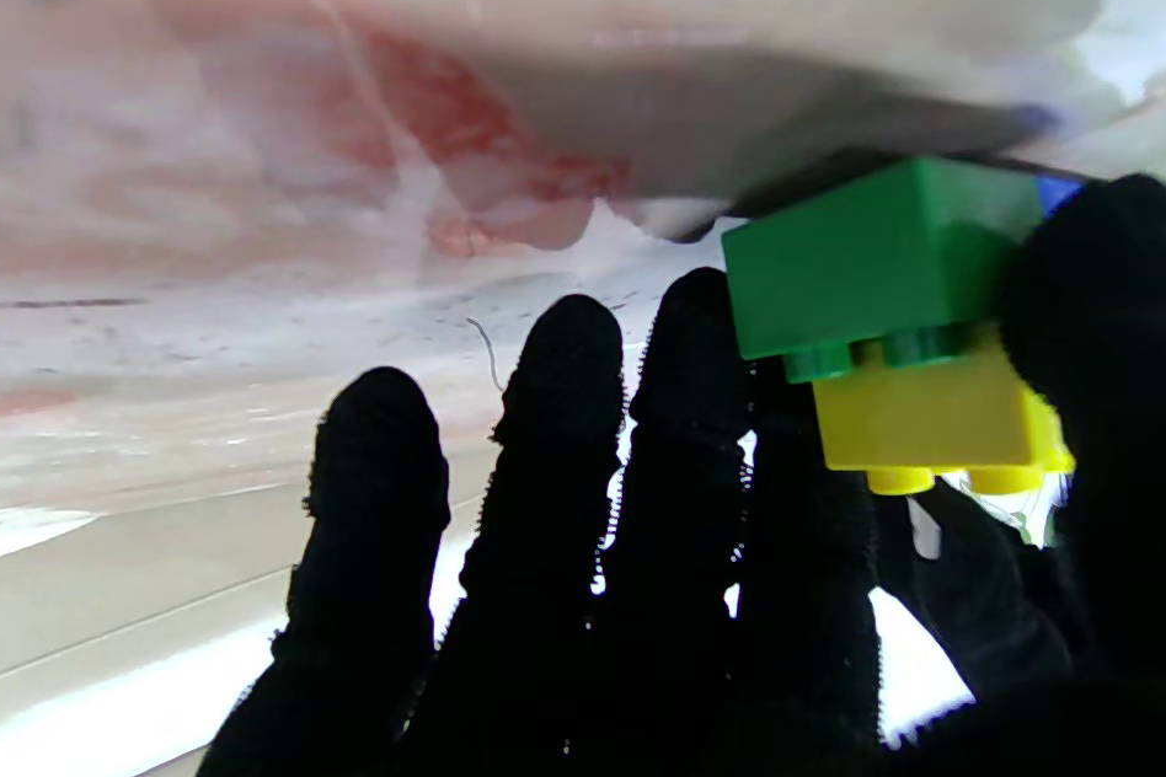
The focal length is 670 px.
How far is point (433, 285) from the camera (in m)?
0.100
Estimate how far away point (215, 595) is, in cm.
40.4
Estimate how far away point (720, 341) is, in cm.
10.2
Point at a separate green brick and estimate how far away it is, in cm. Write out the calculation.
Pixel: (866, 266)
Opposite edges: (872, 173), (905, 364)
Apparent span = √((905 − 872)² + (364 − 173)²) = 194 px
Real span ≈ 2.3 cm
Depth = focal length × real span / apparent span = 670 × 2.3 / 194 = 7.9 cm
